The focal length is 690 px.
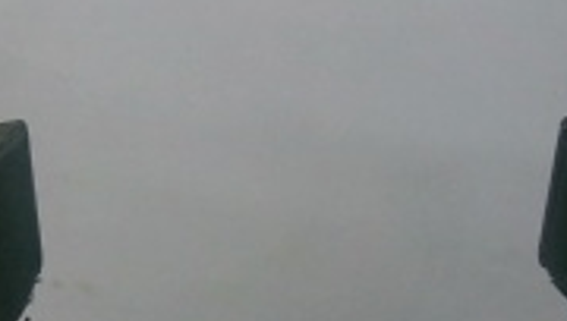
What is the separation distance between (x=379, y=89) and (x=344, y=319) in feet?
0.246

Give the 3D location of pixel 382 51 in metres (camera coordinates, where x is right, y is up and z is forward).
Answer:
(0.031, 0.034, 0.219)

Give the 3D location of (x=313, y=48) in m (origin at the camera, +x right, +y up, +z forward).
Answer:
(0.009, 0.036, 0.220)

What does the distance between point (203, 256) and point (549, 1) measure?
0.476 feet

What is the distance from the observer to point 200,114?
0.672 ft

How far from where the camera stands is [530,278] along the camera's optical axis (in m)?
0.173

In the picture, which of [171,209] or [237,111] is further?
[237,111]

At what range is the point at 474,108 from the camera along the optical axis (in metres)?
0.204

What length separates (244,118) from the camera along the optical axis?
20.4cm

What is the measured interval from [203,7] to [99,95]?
50 mm

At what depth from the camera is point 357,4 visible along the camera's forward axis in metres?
0.233

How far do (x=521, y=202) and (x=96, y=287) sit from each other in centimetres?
11.3

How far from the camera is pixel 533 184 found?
188 millimetres

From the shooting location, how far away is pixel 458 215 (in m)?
0.182

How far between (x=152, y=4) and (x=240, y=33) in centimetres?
3.5

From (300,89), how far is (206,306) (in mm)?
75

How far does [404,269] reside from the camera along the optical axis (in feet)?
0.572

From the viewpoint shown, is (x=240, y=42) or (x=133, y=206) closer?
(x=133, y=206)

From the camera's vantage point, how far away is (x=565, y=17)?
0.748 feet

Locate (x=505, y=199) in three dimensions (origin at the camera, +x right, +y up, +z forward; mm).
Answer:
(58, -10, 185)

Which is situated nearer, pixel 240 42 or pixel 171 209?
pixel 171 209
